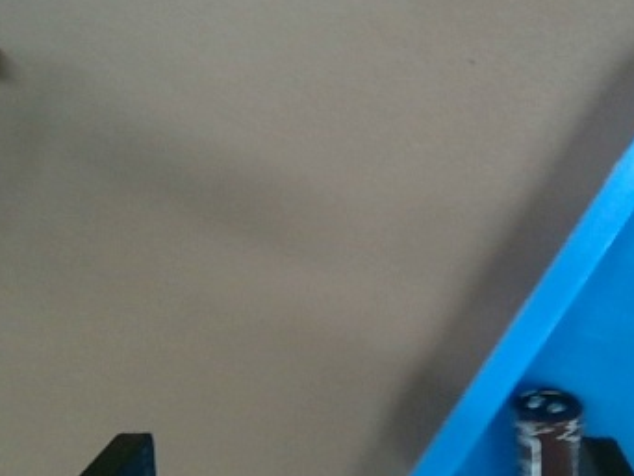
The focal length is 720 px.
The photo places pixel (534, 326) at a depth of 26.5 centimeters.
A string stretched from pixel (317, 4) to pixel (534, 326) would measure 14.9 centimeters.
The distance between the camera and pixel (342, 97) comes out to 28.5 centimeters.
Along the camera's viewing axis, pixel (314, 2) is 27.8 centimeters out.
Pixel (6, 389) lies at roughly 33.6 centimeters from the camera.
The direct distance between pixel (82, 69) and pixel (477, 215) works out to 16.9 centimeters.
